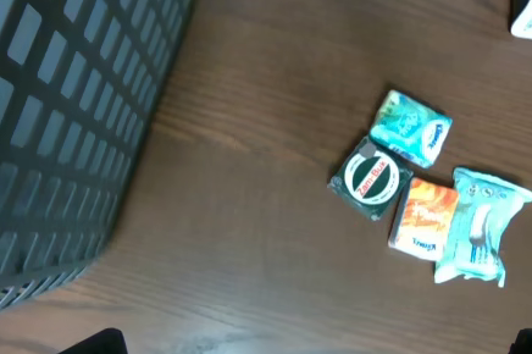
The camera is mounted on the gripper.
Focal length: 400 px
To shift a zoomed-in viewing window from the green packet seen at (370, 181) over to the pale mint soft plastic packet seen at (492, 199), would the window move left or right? right
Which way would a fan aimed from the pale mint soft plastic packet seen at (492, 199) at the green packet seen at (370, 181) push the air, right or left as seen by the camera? left
